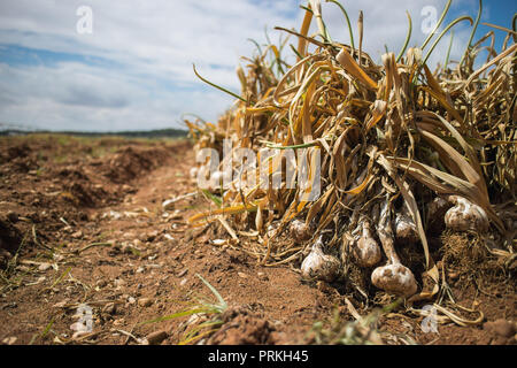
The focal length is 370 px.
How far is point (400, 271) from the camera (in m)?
0.506
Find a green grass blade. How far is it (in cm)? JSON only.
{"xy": [217, 86], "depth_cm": 72.3}
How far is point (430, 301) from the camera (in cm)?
51.9
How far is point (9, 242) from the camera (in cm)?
76.3
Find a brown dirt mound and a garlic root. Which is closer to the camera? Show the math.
Brown dirt mound: at (244, 329), depth ≈ 42.3 cm
Garlic root: at (394, 268), depth ≈ 50.9 cm
Depths: 42.3 < 50.9
Closer: brown dirt mound
